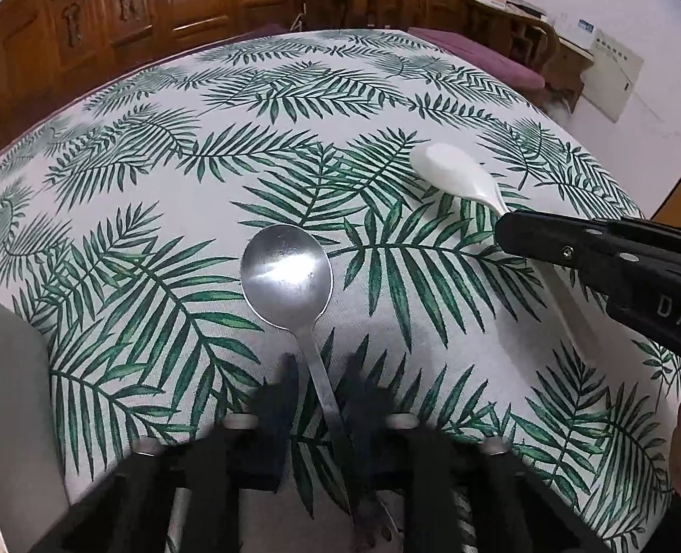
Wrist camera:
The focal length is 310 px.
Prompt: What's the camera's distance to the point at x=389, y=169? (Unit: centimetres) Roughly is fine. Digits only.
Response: 20

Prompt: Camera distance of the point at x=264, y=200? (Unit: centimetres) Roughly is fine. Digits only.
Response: 18

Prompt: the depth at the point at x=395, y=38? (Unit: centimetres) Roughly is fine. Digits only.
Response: 44

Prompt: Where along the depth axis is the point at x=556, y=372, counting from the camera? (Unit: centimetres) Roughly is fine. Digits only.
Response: 13

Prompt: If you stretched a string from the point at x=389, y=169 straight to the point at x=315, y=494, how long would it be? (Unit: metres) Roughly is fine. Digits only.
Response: 0.20

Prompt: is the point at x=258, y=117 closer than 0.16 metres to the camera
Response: nope

